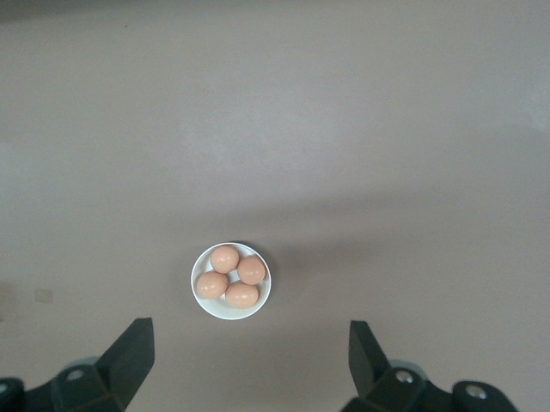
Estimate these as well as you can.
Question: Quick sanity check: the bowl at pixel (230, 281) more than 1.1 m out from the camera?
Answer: No.

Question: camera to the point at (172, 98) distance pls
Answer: About 0.506 m.

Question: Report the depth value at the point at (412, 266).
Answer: About 0.536 m.

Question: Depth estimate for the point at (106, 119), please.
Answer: About 0.510 m.

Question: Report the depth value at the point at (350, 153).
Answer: About 0.514 m.

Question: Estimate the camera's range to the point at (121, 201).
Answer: About 0.525 m.

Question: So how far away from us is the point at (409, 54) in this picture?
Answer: About 0.496 m.

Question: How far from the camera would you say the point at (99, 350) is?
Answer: About 0.556 m.

